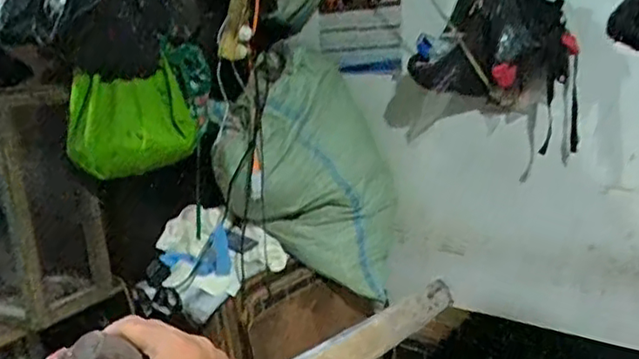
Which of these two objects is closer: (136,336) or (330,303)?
(136,336)

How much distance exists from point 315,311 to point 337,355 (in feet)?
4.204

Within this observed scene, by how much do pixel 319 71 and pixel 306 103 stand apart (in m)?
0.106

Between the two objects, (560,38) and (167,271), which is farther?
(167,271)

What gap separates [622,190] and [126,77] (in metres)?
1.276

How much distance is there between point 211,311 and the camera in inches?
68.28

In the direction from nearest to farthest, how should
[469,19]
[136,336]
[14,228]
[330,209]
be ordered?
1. [136,336]
2. [14,228]
3. [469,19]
4. [330,209]

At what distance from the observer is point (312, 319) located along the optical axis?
1832 mm

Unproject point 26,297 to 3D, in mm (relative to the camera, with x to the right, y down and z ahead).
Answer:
(-703, 283, 1569)

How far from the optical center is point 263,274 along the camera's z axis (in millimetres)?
1809

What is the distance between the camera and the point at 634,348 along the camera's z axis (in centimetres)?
180.5

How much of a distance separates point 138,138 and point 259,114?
13.50 inches

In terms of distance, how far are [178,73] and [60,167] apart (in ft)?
1.317

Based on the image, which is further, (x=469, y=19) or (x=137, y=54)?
(x=469, y=19)

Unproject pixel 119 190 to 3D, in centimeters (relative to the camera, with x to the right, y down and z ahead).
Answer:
(-52.9, 2.9, 173.1)

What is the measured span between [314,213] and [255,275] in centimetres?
23.7

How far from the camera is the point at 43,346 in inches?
70.22

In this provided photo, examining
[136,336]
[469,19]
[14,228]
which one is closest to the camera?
[136,336]

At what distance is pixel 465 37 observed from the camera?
171.2 centimetres

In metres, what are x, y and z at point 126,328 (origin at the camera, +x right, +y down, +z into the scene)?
(-0.141, 0.109, 0.477)

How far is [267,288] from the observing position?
5.916ft

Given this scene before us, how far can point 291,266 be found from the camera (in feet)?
6.036

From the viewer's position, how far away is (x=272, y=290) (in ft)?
5.941
